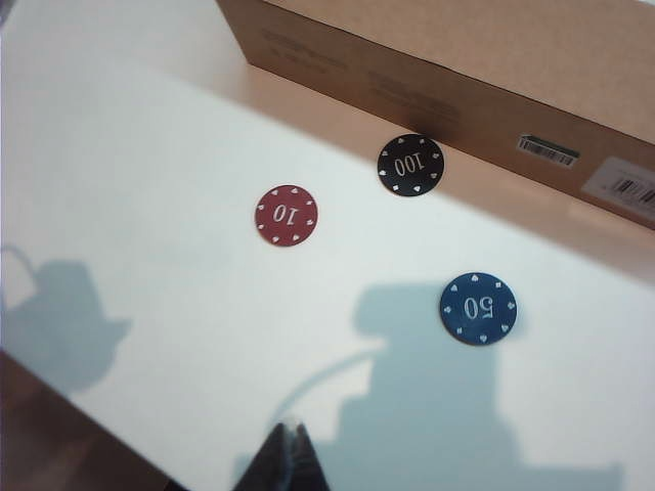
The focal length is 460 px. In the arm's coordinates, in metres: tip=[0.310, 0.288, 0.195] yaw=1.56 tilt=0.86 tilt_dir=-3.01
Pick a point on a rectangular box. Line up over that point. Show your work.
Rectangular box: pixel (490, 81)
Spot straight below the gripper: (368, 402)
Offset right in the picture ≈ 0.062 m
Offset up in the picture ≈ 0.138 m
Picture right, in the arm's axes = (cos(yaw), sin(yaw)) = (cos(1.56), sin(1.56)) = (0.011, 1.000)
Picture up, in the arm's axes = (-sin(yaw), cos(yaw)) = (-1.000, 0.011)
Move = offset right × picture right + offset up × picture up = 0.062 × (0.011, 1.000) + 0.138 × (-1.000, 0.011) = (-0.137, 0.064) m
New position = tip + move = (0.310, 0.288) + (-0.137, 0.064) = (0.173, 0.352) m
Distance to move = √((-0.137)² + 0.064²) = 0.151 m
Lined up before the move (within 0.02 m)? 0.151 ≥ 0.02, so no
